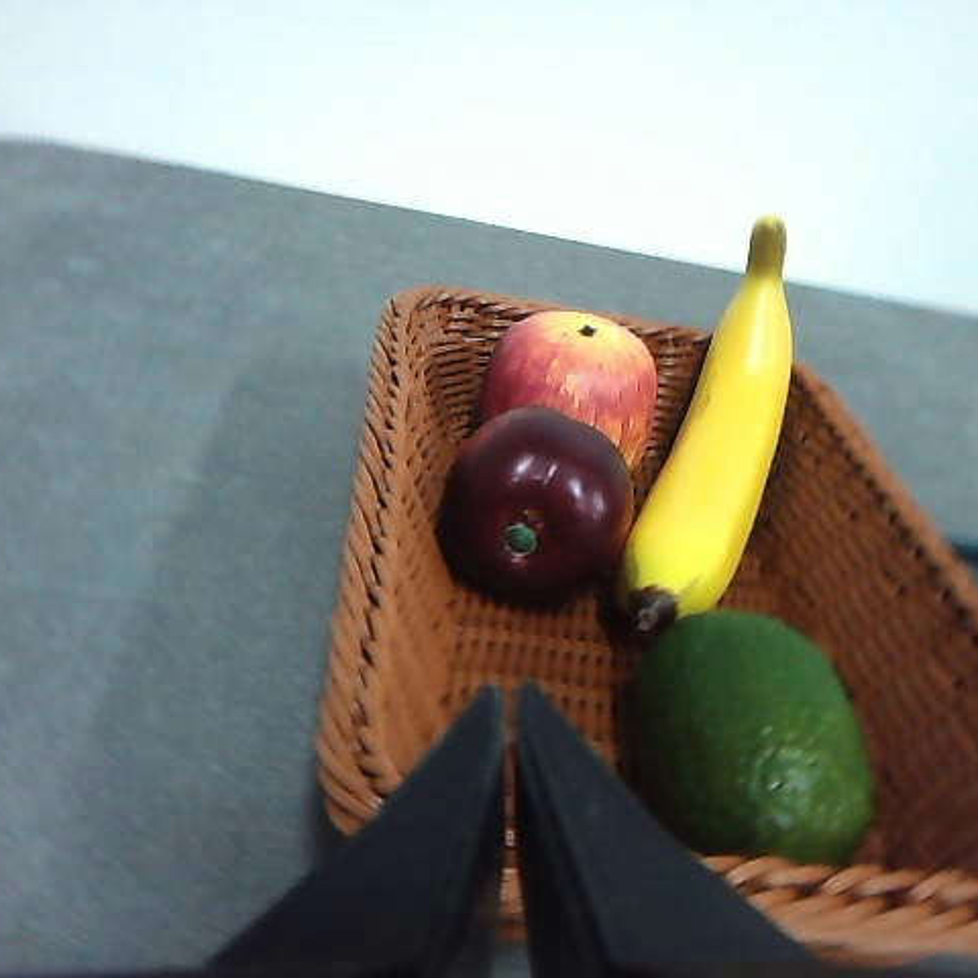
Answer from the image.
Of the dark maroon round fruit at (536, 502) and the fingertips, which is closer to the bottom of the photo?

The fingertips.

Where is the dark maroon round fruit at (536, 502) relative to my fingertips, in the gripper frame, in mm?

7 mm to the right / 34 mm down / 166 mm forward.

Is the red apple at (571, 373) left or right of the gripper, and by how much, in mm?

21 mm to the right.

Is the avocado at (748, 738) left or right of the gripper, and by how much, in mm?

56 mm to the right.

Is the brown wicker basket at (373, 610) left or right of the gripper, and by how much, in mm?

34 mm to the left.

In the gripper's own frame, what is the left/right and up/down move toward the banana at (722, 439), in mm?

80 mm to the right / 35 mm down.

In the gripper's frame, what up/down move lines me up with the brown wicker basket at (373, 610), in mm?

35 mm down.

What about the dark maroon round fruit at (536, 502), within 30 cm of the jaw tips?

Yes.

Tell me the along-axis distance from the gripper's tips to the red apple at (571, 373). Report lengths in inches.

9.0 in.

